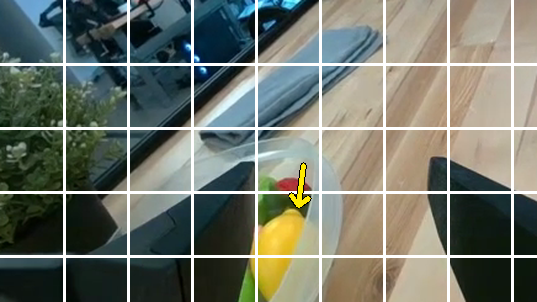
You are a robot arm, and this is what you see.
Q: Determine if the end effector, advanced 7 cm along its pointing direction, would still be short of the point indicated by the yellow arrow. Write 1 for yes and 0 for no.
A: 1
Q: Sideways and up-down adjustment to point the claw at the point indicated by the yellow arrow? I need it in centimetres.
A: Move the gripper 1.4 cm to the left and 9.7 cm down.
